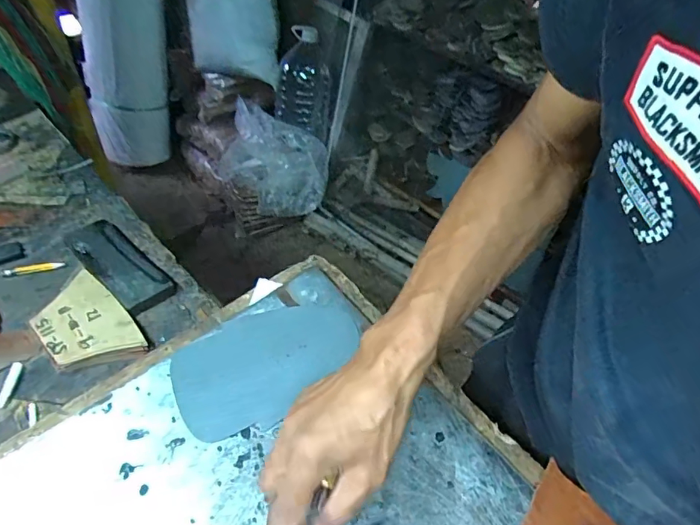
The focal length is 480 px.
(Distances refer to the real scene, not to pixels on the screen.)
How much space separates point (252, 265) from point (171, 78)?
76.6 cm

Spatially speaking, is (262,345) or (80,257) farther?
(80,257)

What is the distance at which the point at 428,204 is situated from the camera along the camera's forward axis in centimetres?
178.9

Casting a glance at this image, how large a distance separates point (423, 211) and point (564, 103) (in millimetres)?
1480

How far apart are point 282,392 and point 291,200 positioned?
4.191 ft

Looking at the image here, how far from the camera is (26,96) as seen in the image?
30.27 inches

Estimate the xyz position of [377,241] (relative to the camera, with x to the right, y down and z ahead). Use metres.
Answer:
(0.102, -0.077, 1.766)

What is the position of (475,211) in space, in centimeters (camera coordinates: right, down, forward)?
(9.7, -4.0, 36.7)

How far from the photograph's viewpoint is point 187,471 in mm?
368

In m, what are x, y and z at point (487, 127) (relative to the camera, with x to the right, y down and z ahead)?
(0.441, -0.433, 1.532)

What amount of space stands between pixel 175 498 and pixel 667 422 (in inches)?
13.23

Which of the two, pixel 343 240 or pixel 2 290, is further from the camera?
pixel 343 240

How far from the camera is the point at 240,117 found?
1741mm

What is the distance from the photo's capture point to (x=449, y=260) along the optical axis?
35.0cm

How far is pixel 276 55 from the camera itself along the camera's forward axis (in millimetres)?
1684

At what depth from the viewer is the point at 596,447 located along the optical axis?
33.0 cm

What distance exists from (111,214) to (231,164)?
114.8 centimetres

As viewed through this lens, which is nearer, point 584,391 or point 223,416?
point 584,391

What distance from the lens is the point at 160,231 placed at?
5.924ft

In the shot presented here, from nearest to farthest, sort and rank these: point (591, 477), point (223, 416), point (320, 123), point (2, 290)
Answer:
point (591, 477) → point (223, 416) → point (2, 290) → point (320, 123)

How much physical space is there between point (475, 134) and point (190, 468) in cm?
141.7

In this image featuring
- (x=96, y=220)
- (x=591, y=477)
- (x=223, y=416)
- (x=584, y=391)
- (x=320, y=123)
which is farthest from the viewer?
(x=320, y=123)

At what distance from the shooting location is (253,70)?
169.2cm
